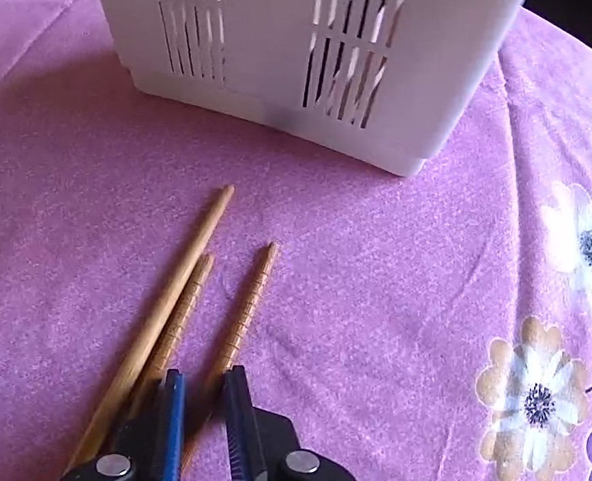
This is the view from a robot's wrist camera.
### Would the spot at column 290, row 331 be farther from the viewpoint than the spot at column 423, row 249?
No

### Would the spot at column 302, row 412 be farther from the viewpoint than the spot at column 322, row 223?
No

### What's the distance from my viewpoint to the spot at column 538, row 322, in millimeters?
150 mm

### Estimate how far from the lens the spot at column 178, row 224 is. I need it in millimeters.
148 mm

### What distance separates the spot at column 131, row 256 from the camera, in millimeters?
140 mm

